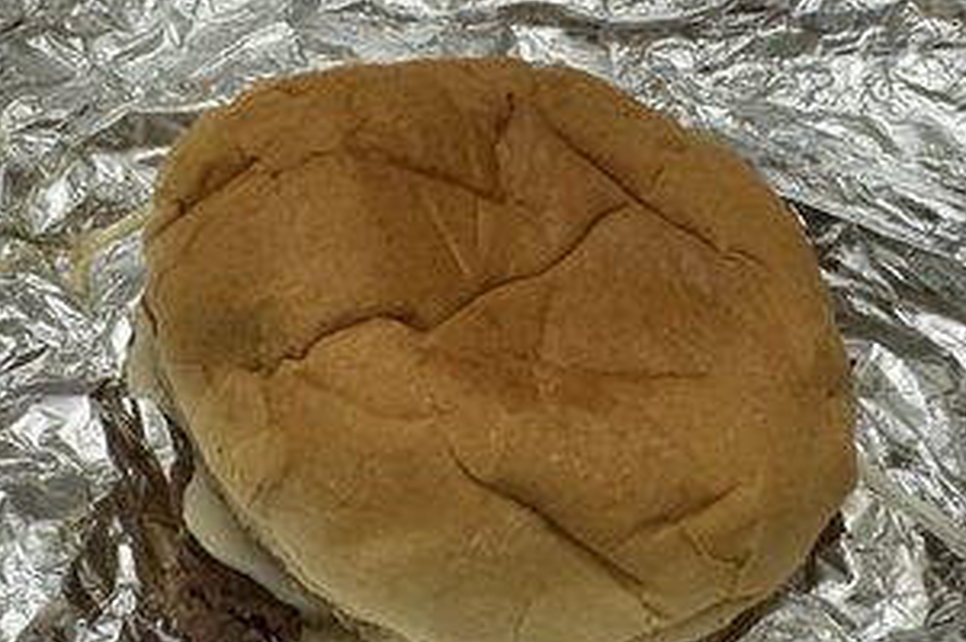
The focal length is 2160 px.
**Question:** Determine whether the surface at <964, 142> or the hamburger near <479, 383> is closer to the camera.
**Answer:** the hamburger near <479, 383>

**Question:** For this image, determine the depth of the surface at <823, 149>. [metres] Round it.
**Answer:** around 0.46 m

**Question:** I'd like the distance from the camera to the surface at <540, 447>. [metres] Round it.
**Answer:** around 0.35 m

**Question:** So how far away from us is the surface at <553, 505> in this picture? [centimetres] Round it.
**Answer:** around 35 cm

